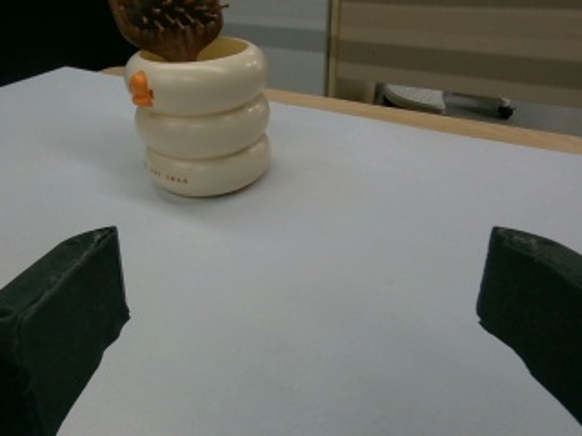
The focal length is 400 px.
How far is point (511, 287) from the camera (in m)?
0.08
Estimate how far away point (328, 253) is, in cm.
25.0
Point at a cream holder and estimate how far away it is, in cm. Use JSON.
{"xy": [202, 113], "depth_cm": 26.4}
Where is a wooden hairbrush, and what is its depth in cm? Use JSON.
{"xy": [170, 28], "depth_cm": 27.2}
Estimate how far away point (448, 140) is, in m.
0.37
